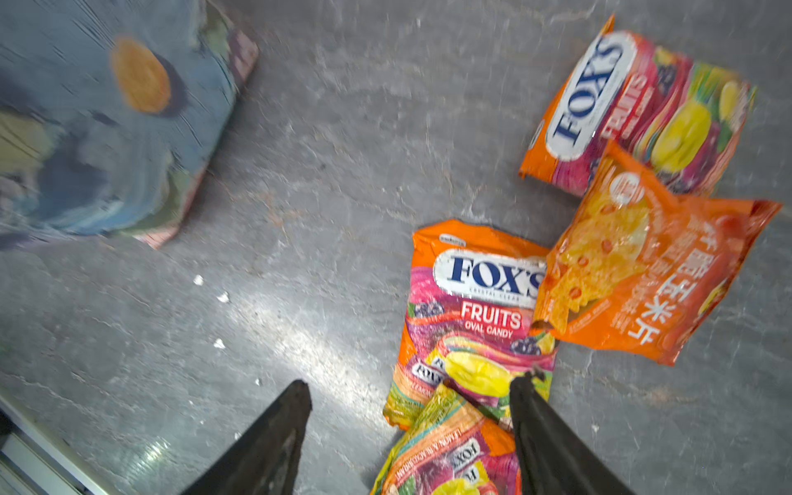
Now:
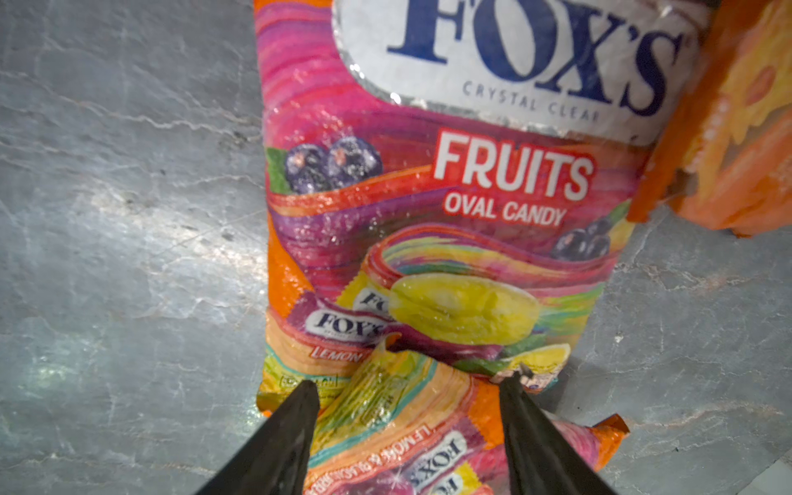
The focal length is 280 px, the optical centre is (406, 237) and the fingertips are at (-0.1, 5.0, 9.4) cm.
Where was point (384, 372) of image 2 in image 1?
[441, 395]
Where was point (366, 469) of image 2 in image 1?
[430, 452]
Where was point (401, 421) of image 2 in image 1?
[447, 424]
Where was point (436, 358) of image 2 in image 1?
[467, 401]
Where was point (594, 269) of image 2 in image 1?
[534, 360]
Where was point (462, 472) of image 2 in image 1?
[478, 466]
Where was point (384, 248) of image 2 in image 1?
[444, 339]
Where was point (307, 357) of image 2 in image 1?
[410, 387]
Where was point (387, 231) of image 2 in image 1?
[445, 333]
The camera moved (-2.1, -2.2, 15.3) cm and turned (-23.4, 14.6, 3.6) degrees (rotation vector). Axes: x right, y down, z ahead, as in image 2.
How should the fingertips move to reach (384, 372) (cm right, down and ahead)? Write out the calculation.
In image 1: (441, 395)
Lens distortion: small, but non-square pixels can throw off triangulation
Estimated depth ≈ 9.5 cm
Right of the camera ≈ -0.7 cm
Down from the camera ≈ 4.3 cm
From the fingertips = (right, down, depth) - fingertips = (-0.7, 4.3, 9.5) - (-0.1, 5.0, 9.4) = (-0.6, -0.7, 0.1) cm
Between the fingers? yes
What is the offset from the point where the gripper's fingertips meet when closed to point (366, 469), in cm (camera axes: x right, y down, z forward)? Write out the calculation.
In image 1: (430, 452)
Lens distortion: small
Without the rotation = (430, 452) rotated by (23.4, -14.6, -3.6) degrees = (367, 308)
Shift in y = 308 - 469 = -161 px
Pixels from centre = 308 - 237 = 71 px
Depth = (focal length × move down - pixels from centre × move ahead) / shift = (280 × (-2.2) - 71 × 15.3) / (-161) = (-616 - 1086.3) / (-161) = -1702.3 / (-161) = 10.6 cm
Right of the camera ≈ -1.5 cm
Down from the camera ≈ 8.2 cm
From the fingertips = (right, down, depth) - fingertips = (-1.5, 8.2, 10.6) - (-0.1, 5.0, 9.4) = (-1.4, 3.2, 1.2) cm
Between the fingers? no
